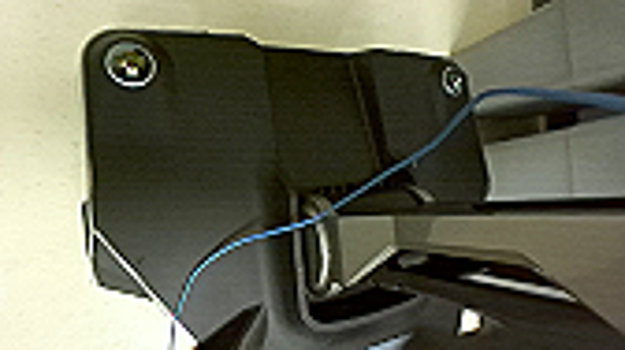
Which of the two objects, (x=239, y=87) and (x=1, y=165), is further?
(x=1, y=165)

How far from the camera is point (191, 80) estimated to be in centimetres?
43.6

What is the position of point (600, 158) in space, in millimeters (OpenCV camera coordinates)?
(576, -34, 673)

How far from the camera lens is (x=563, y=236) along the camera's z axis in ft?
0.592

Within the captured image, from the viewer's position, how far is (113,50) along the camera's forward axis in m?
0.395

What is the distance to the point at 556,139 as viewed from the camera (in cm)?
74.6

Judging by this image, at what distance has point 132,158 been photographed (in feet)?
1.301

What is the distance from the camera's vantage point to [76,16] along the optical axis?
2.060 feet

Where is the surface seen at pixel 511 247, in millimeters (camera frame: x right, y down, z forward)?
(122, 45, 207)

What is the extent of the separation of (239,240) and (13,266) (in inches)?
17.44

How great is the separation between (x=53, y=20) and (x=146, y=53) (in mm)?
366

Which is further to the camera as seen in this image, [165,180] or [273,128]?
[273,128]

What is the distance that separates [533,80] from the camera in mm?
797

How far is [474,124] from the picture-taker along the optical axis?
65.0 cm

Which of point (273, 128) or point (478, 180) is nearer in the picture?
point (273, 128)

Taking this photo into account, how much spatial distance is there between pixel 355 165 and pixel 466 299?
0.332 metres

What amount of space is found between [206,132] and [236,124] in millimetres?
40

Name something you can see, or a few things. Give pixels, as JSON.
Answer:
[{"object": "thin blue cable", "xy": [373, 180]}]
